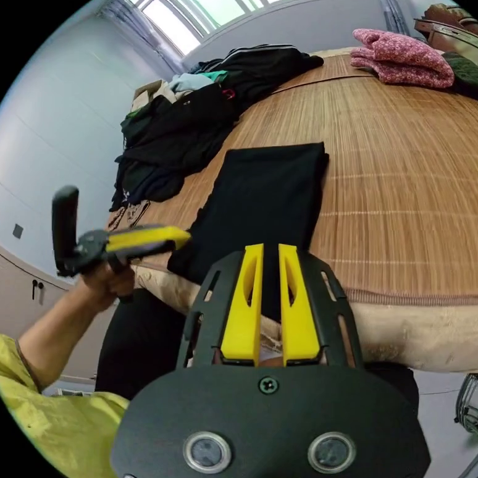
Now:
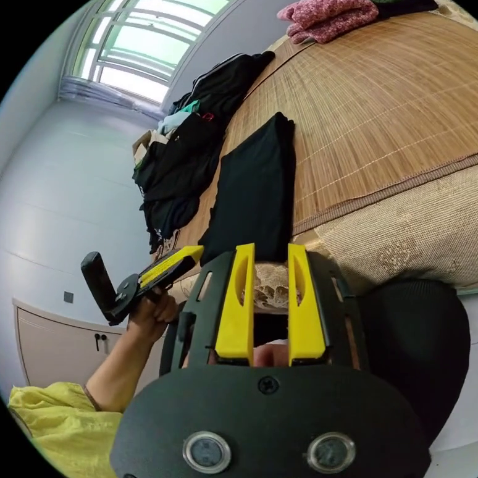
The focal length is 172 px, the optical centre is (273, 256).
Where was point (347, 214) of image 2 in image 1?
[360, 302]
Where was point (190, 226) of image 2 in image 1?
[165, 206]
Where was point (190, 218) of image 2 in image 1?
[168, 197]
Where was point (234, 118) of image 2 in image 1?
[255, 109]
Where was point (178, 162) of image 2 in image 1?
[177, 129]
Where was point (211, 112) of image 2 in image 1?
[234, 90]
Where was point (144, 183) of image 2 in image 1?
[131, 136]
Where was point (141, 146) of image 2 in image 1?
[145, 93]
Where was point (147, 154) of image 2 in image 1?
[147, 106]
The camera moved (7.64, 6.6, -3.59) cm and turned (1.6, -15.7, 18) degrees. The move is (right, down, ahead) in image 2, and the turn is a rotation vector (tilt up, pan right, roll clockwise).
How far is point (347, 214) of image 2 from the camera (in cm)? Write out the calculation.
Same point in image 1: (360, 302)
Lens distortion: too large to triangulate
Depth by eye ≈ 18.5 cm
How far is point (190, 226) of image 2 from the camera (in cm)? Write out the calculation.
Same point in image 1: (165, 206)
Lens distortion: too large to triangulate
Depth by eye ≈ 63.7 cm
